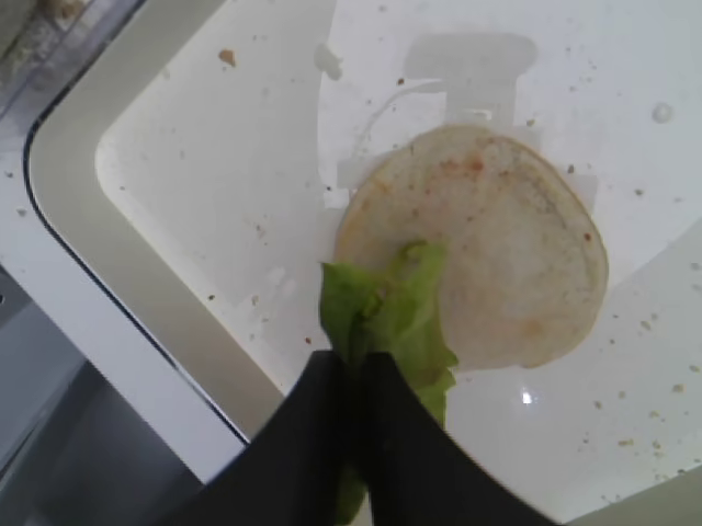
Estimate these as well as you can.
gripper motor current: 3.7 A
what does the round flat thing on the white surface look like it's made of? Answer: It looks like some kind of bread or dough, maybe a tortilla.
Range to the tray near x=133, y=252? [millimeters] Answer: It's 210 mm away.
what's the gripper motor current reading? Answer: 3.7 A
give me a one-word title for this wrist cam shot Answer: Sandwich-making
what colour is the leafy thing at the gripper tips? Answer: It's green.
